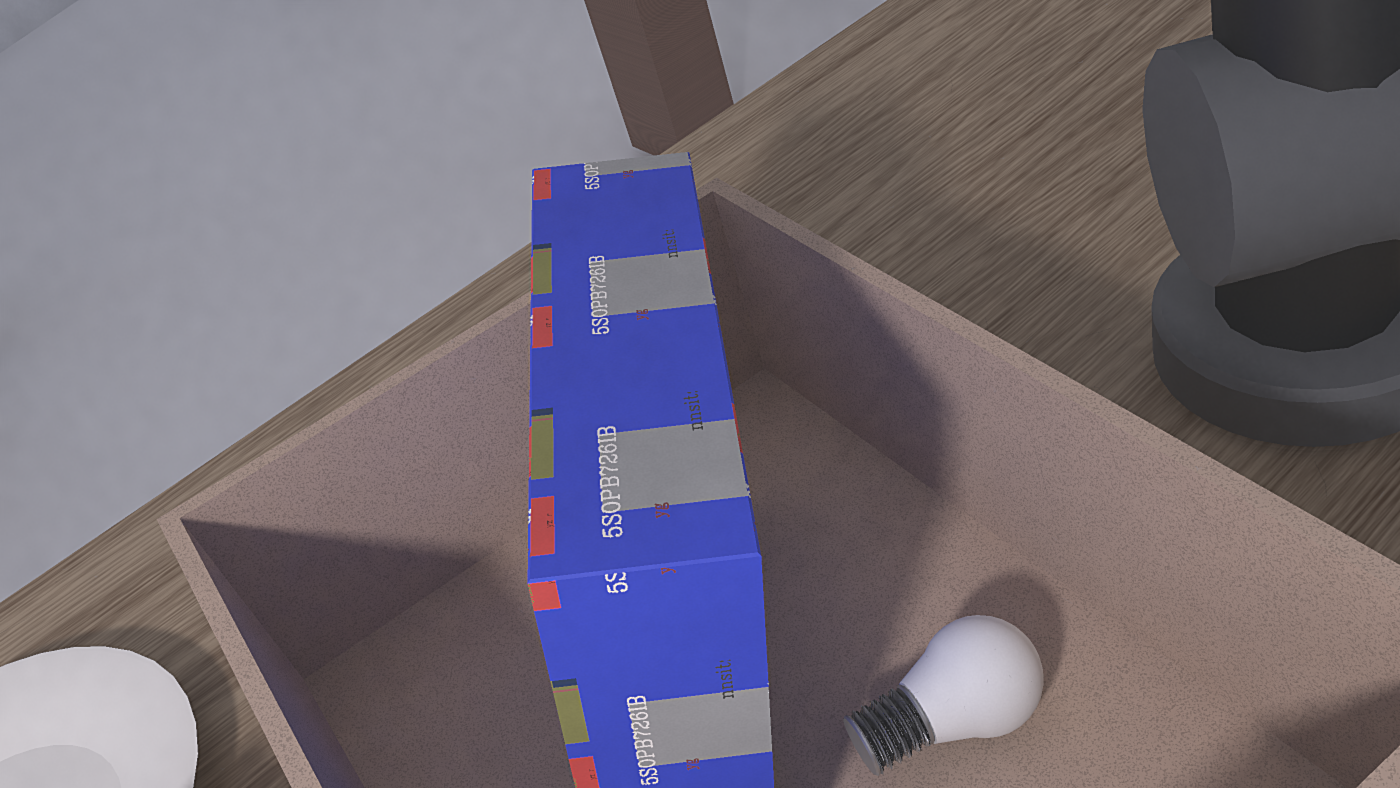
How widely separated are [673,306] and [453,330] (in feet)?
1.319

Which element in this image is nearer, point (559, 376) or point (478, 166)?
point (559, 376)

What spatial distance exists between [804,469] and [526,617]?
15.3 centimetres

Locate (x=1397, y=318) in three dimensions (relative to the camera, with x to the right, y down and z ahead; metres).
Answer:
(0.308, -0.033, 0.565)

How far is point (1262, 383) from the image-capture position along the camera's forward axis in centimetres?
55.7

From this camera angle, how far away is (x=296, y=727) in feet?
1.499

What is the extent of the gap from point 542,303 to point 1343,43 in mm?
311

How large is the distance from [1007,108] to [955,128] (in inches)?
1.45

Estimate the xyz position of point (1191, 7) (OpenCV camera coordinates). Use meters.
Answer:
(0.333, -0.262, 0.866)

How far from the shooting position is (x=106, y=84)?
3190 mm

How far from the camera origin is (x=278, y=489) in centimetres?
55.9

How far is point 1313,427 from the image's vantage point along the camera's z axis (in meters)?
0.557

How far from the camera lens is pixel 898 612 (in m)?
0.556

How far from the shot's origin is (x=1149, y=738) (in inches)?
19.05

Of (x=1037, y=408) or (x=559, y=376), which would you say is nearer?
(x=559, y=376)

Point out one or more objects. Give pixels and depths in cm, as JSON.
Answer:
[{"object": "box", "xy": [640, 488], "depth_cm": 36.4}]

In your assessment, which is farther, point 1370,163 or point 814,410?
point 814,410

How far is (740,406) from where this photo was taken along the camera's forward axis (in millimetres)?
679
